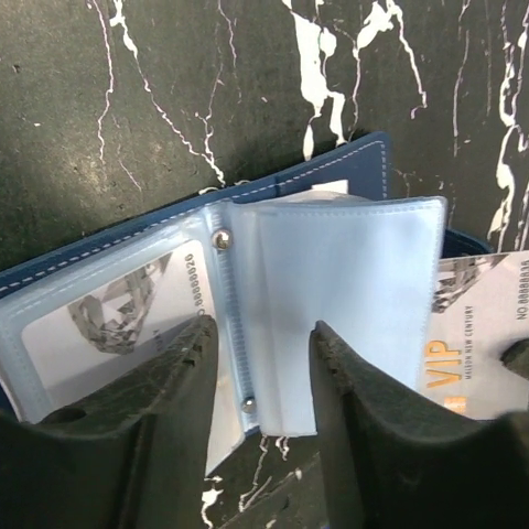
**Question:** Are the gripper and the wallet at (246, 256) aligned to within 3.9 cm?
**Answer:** yep

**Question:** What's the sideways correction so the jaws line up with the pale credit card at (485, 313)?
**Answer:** Should be 7.3 cm right.

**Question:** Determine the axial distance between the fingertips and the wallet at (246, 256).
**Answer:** Looks like 1.5 cm.

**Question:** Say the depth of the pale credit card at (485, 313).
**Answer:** The camera is 15.4 cm from the pale credit card at (485, 313).

